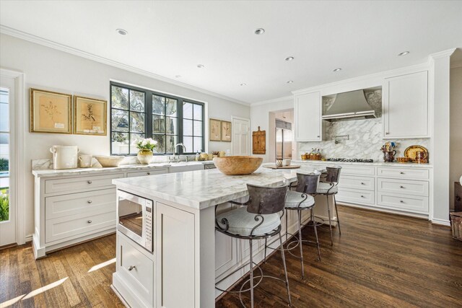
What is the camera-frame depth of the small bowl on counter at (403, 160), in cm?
371.9
